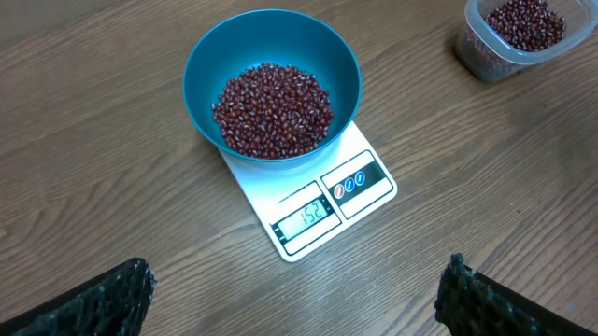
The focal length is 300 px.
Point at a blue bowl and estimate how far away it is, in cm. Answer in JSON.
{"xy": [271, 35], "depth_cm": 33.3}
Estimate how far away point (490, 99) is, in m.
0.409
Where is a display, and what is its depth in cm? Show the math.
Pixel: (312, 213)
Endpoints: (282, 232), (323, 206)
Span in the image = sqrt((323 - 282)**2 + (232 - 206)**2) = 49 px
True span ~ 5.2 cm
Depth = focal length * true span / span in the image = 300 * 5.2 / 49 = 31.8 cm
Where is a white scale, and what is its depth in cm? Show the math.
Pixel: (312, 194)
Endpoints: (254, 208), (367, 141)
Span in the image = sqrt((367 - 254)**2 + (208 - 141)**2) = 131 px
True span ~ 15.1 cm
Depth = focal length * true span / span in the image = 300 * 15.1 / 131 = 34.6 cm
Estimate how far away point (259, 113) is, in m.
0.320
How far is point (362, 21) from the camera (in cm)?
44.6
